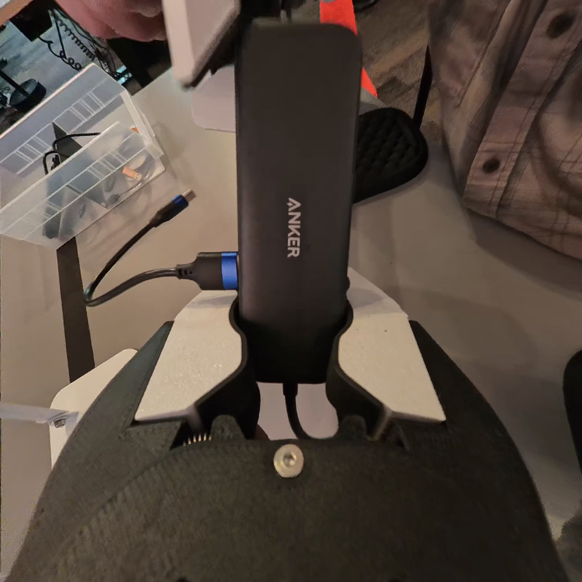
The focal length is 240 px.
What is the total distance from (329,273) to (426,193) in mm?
293

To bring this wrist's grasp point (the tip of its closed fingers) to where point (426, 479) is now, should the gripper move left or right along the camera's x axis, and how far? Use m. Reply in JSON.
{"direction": "right", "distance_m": 0.025}

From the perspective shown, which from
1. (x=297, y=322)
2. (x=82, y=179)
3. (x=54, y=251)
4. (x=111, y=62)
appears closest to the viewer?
(x=297, y=322)

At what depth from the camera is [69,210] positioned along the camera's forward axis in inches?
16.74

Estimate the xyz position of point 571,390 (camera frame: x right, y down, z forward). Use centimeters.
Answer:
(23.9, 8.5, 20.8)

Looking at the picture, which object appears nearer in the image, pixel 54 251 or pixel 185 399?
pixel 185 399

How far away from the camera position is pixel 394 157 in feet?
1.019

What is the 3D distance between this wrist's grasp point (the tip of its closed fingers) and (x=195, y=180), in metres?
0.378

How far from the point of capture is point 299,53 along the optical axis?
0.233 feet

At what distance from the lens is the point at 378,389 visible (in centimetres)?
6.6

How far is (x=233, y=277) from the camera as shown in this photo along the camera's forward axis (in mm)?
93

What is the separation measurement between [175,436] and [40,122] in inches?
27.55

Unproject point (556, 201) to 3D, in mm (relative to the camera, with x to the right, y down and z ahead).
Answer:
(226, -77, 208)

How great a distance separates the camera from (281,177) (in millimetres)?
79

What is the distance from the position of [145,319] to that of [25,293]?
0.298 m

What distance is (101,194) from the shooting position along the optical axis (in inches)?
16.98

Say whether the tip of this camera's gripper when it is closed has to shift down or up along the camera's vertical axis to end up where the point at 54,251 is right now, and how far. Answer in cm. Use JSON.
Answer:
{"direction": "up", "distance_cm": 6.5}

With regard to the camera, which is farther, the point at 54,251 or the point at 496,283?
the point at 54,251

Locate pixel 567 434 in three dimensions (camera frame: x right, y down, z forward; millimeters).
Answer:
(234, 121, 207)

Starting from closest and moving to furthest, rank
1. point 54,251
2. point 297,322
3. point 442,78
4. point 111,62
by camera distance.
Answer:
point 297,322 → point 442,78 → point 54,251 → point 111,62

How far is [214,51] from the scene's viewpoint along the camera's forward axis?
0.226 feet

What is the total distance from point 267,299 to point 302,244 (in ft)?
0.075

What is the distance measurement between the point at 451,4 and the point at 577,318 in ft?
1.008

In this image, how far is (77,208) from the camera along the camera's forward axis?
43.0 centimetres

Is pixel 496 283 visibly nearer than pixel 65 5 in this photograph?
No

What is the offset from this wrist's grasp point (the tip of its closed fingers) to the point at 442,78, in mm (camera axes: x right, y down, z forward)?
(158, -212, 113)

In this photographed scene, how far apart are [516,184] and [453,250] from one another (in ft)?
0.255
